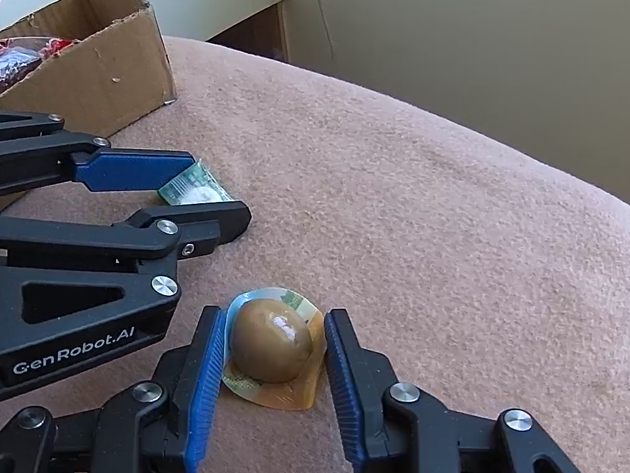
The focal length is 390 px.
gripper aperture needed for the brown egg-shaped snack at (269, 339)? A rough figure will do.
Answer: 3 cm
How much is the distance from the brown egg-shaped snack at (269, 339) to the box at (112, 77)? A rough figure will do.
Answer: 16 cm
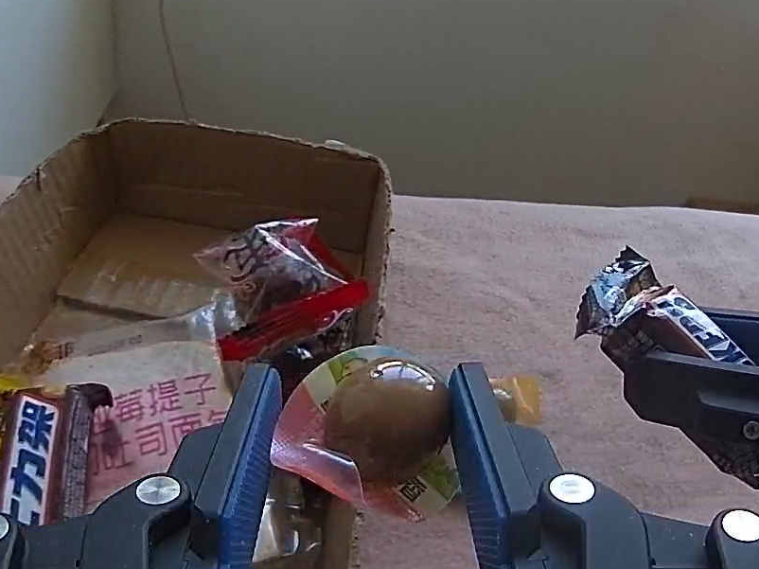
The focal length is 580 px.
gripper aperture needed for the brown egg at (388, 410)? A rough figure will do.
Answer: 2 cm
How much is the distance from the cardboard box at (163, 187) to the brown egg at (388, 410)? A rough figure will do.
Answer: 25 cm
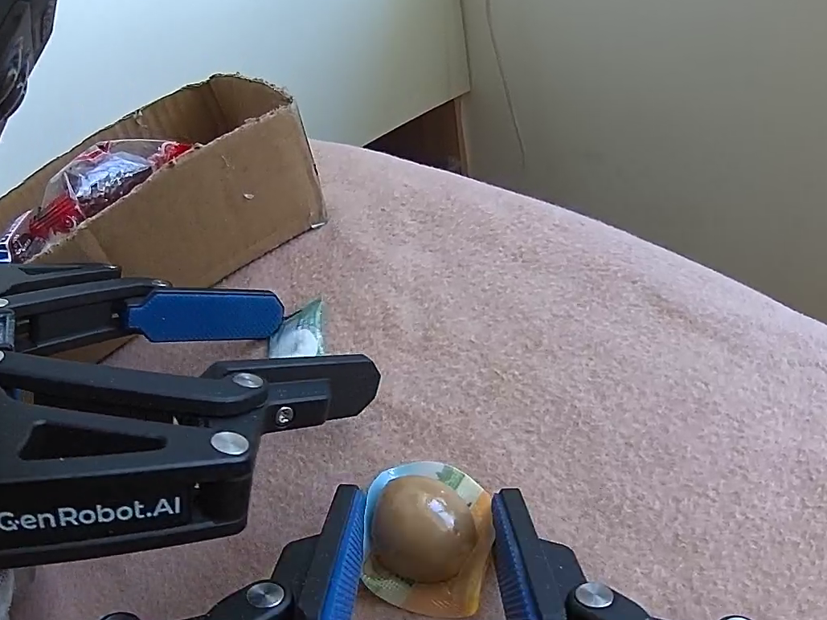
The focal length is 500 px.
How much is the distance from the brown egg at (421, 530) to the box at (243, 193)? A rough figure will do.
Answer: 16 cm
